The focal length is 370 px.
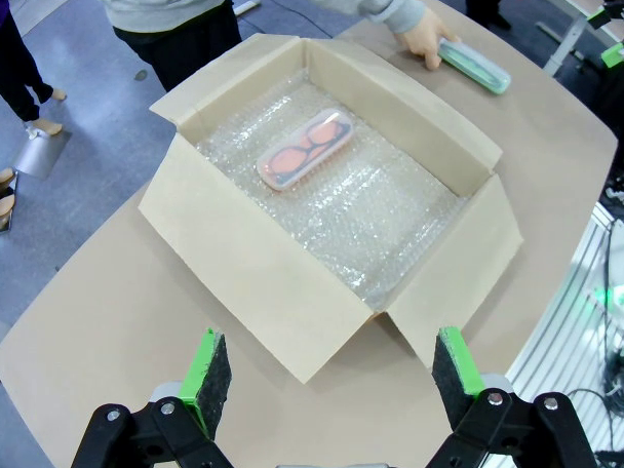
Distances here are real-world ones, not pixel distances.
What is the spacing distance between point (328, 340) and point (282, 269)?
95 millimetres

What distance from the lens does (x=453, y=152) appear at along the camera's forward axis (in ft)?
1.62

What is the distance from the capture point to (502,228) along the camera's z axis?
0.46 metres

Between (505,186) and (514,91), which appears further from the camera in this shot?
(514,91)

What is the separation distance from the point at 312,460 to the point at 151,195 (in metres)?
0.42

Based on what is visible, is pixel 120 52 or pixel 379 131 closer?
pixel 379 131

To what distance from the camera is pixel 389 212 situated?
530mm

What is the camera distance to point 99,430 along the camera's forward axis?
0.253 ft

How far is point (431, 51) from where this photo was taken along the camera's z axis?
60.3cm

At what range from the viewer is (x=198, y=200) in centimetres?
45.8

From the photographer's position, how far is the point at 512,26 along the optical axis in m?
2.06

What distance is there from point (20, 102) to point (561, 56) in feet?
8.25

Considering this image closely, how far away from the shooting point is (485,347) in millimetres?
472

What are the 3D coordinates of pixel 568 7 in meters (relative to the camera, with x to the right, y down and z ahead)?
(2.162, -1.928, 2.183)

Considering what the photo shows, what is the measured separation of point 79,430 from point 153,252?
0.29m

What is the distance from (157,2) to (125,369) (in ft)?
2.23

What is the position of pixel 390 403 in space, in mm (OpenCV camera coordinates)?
(102, 222, 444)

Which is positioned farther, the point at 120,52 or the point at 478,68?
the point at 120,52

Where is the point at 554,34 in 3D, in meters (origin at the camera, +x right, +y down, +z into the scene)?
(1.777, -1.473, 2.035)

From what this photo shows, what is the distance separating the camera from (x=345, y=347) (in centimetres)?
46.9

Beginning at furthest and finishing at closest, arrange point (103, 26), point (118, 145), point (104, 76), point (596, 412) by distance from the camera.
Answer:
point (103, 26), point (104, 76), point (118, 145), point (596, 412)

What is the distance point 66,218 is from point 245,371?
1.48 metres

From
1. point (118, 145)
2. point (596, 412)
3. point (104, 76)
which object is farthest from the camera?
point (104, 76)
